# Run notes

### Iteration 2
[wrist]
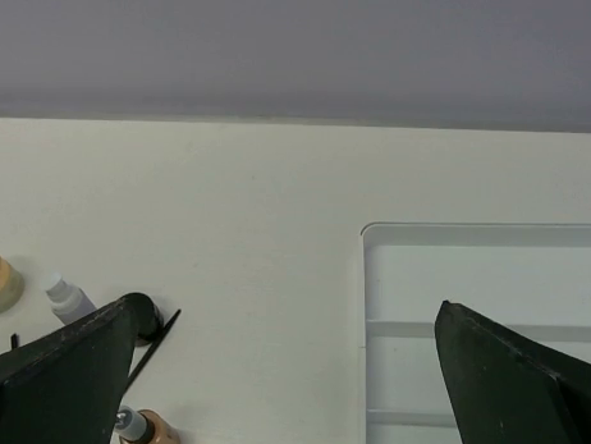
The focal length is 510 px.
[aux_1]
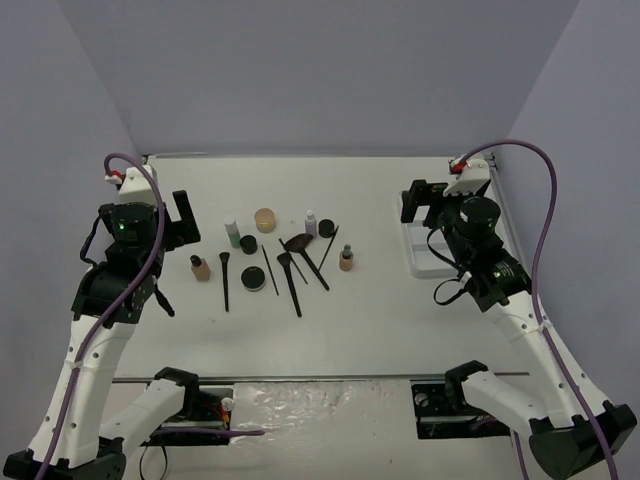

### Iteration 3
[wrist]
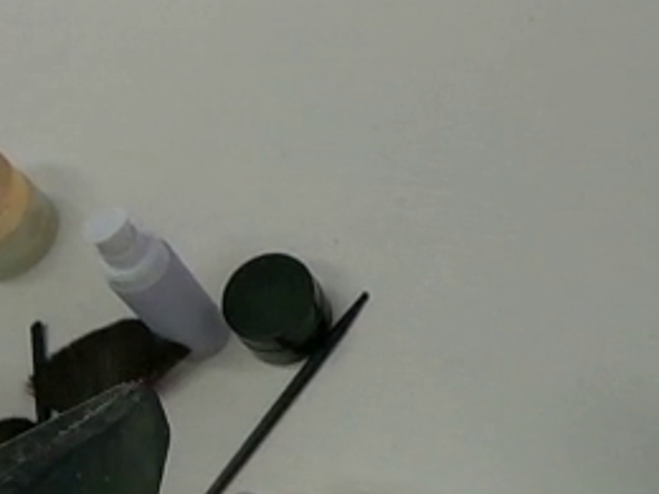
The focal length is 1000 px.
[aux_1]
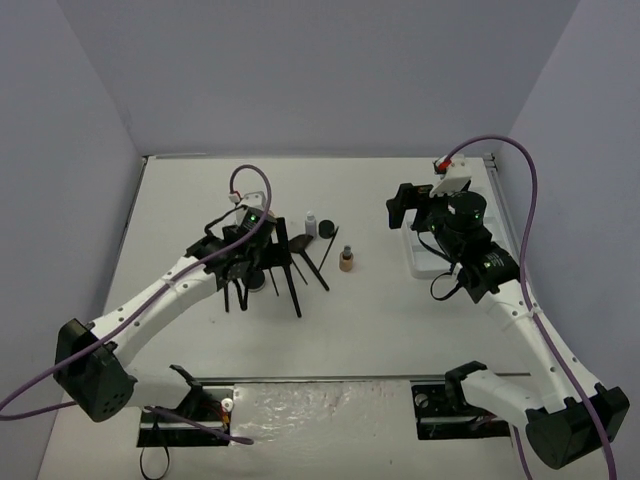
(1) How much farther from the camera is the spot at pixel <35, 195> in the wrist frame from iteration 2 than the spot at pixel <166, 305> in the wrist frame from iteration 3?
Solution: 15.9 centimeters
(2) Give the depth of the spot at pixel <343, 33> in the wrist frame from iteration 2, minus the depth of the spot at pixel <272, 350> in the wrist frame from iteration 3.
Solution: 10.0 centimeters
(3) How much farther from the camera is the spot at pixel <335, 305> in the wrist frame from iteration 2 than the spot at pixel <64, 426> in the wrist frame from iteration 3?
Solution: 36.9 centimeters
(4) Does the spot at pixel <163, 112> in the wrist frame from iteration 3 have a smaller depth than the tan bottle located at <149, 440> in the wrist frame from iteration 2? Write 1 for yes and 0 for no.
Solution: 0
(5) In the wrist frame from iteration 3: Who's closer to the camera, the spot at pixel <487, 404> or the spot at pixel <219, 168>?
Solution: the spot at pixel <487, 404>
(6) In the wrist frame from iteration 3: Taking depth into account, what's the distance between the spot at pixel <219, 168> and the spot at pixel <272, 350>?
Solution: 12.5 centimeters
